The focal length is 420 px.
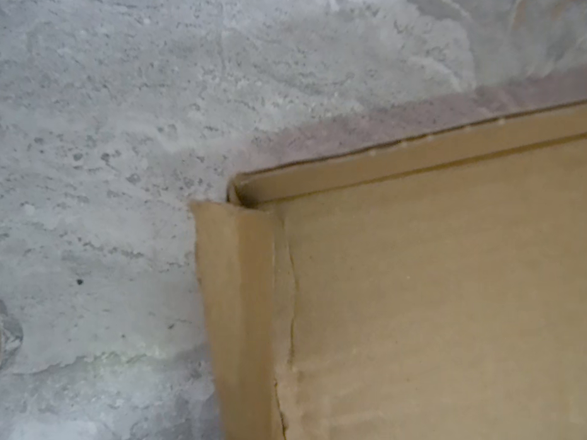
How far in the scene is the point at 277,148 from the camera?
0.131m

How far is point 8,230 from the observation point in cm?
12.3

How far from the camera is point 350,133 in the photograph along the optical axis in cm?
13.3

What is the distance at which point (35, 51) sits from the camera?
124mm

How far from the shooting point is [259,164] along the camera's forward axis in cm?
13.1

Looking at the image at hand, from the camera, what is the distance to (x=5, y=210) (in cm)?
12.3

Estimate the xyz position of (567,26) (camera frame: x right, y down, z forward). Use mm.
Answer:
(83, -55, 140)

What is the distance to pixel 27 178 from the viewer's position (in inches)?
4.87

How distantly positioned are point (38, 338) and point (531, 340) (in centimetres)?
15.5

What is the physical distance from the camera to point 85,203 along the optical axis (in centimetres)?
12.5

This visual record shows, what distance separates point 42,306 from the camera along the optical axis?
0.124 meters

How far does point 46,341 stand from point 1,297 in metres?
0.018

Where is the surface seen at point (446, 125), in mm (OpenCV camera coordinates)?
(47, -27, 136)

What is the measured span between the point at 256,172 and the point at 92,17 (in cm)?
6.4

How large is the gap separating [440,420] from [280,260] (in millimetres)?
71

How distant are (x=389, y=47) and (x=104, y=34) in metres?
0.086

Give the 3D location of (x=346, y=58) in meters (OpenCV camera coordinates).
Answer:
(0.015, -0.045, 0.133)

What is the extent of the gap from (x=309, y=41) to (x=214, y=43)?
29 mm
